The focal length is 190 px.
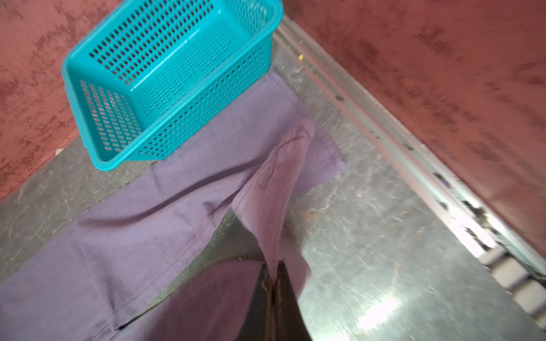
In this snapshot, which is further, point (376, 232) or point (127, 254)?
point (127, 254)

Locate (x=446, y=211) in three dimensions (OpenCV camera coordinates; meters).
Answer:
(0.259, 0.061, 0.281)

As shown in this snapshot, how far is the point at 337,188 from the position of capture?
30.1 cm

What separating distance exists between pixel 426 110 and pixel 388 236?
0.575ft

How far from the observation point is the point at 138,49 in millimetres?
397

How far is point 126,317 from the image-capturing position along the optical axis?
1.098ft

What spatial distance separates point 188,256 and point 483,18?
451mm

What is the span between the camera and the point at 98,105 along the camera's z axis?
1.169ft

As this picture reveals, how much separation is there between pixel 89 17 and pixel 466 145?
637 mm

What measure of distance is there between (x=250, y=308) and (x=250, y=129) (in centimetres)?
31.3

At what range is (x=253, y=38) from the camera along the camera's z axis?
27.0 cm

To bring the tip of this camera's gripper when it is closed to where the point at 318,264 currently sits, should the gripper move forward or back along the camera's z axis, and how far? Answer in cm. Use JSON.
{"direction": "forward", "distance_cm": 18.9}

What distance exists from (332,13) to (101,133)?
1.409 ft

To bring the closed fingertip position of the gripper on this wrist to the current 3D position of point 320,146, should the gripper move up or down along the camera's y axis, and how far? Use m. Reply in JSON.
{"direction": "up", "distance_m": 0.083}

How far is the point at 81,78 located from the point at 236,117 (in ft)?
0.988

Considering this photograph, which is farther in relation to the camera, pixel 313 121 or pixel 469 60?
pixel 313 121

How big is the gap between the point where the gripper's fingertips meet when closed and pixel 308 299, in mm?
231

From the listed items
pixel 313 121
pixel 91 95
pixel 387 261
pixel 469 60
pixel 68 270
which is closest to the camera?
pixel 469 60

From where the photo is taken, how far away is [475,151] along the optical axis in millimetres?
246

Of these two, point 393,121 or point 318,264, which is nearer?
point 318,264

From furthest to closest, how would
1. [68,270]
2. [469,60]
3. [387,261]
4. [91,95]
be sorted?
[68,270] → [91,95] → [387,261] → [469,60]

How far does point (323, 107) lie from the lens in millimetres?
335

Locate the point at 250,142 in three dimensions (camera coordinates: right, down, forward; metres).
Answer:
(-0.036, -0.043, 0.353)

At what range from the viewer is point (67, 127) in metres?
0.466

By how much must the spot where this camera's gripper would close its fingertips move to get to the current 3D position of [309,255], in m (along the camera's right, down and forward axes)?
(0.060, 0.073, 0.194)

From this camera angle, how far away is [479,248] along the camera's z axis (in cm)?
26.3

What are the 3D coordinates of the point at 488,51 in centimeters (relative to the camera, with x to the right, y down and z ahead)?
(19.8, -9.8, 17.3)
